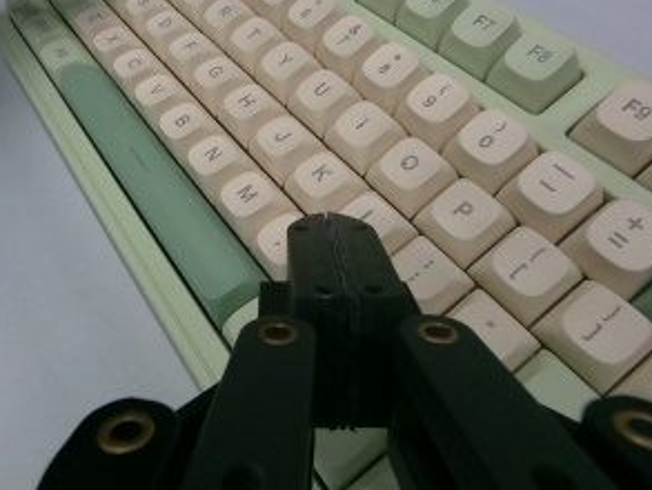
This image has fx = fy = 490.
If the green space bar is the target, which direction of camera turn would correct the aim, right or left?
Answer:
left
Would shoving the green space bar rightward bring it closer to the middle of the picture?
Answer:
yes
